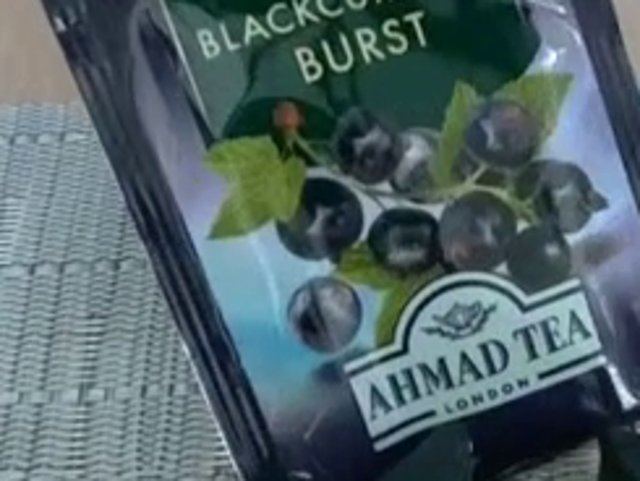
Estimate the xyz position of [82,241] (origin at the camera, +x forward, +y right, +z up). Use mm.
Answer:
(135, -35, -1)

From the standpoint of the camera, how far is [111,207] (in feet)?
0.45

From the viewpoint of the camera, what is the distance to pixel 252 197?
0.11 m

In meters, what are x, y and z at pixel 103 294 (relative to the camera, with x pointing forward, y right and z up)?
(0.130, -0.031, -0.008)

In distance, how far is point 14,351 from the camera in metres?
0.13

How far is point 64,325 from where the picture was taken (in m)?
0.13

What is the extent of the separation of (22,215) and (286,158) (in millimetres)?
52

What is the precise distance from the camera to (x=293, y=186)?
0.354 ft

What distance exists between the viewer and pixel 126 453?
117mm

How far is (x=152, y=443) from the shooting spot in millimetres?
117

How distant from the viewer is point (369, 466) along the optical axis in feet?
0.34
